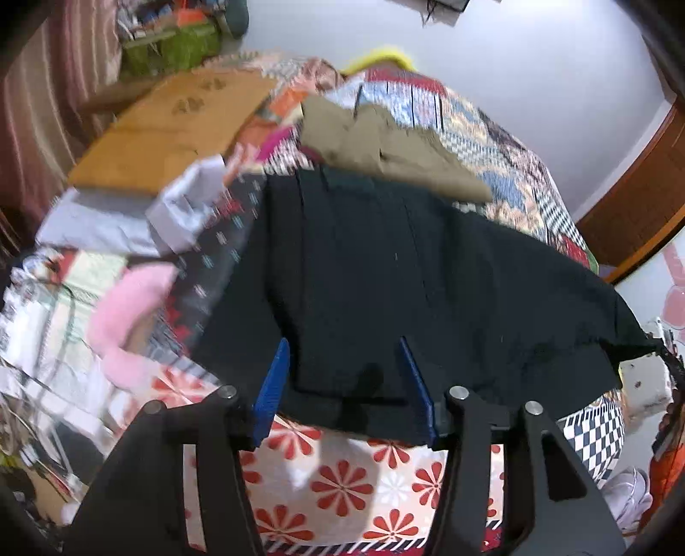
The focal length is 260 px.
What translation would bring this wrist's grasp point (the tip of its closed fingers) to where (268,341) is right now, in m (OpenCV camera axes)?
(-0.044, 0.003, 0.015)

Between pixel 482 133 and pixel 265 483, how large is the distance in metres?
0.818

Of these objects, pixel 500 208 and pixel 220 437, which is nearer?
pixel 220 437

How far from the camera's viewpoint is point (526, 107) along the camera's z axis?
111.2 centimetres

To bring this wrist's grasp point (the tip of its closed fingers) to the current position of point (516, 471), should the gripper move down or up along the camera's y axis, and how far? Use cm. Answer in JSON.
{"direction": "down", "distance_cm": 1.7}

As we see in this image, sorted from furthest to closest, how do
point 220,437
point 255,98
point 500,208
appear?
point 255,98 → point 500,208 → point 220,437

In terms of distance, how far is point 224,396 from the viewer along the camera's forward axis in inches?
2.71

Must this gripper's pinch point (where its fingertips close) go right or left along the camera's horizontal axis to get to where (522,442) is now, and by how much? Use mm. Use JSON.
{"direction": "right", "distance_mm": 49}

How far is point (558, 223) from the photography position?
0.451 meters

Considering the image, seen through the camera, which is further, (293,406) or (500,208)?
(500,208)

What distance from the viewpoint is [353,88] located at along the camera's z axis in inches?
22.10

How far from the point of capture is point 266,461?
0.121m

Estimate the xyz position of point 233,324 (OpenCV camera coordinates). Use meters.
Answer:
(-0.066, 0.029, 0.146)

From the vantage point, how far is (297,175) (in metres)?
0.207

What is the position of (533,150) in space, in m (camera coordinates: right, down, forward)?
(1.369, -0.913, 1.368)

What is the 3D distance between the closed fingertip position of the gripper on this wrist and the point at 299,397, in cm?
4.6

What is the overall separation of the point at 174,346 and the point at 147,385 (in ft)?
0.105

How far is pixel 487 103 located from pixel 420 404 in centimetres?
180.2

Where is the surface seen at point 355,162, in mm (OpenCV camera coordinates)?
(15, -152, 328)

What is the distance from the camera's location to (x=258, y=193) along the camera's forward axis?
0.705ft

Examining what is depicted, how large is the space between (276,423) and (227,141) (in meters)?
0.435

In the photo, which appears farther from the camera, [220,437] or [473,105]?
[473,105]

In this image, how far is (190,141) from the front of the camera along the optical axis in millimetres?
358

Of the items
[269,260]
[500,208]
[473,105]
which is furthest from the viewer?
[473,105]

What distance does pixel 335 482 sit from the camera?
12.5 cm

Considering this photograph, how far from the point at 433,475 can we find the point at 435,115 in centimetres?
70.3

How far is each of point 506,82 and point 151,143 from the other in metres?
1.757
